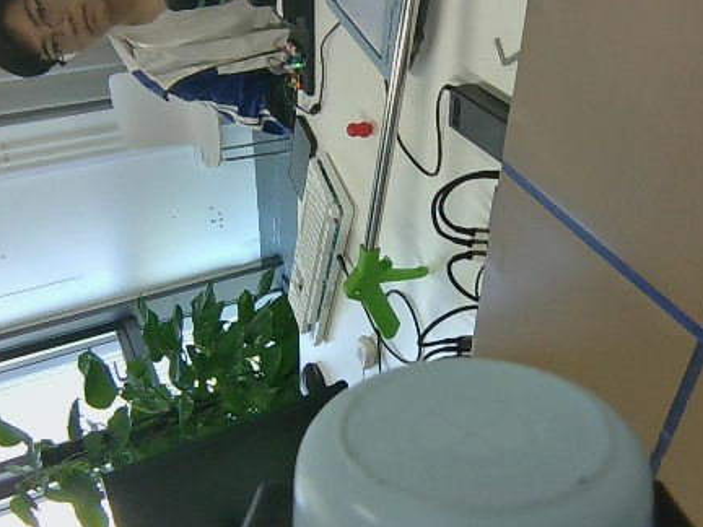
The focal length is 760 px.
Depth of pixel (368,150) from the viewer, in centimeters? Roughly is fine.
106 cm from the camera.
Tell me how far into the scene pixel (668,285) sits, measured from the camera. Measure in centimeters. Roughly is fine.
Pixel (668,285) sits about 51 cm away.
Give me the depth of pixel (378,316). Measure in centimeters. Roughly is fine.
That's 101 cm.
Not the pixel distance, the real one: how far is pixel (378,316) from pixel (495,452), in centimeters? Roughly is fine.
Roughly 90 cm in a straight line.
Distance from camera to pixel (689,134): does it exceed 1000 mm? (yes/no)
no
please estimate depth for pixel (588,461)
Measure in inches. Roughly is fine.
About 4 in from the camera.
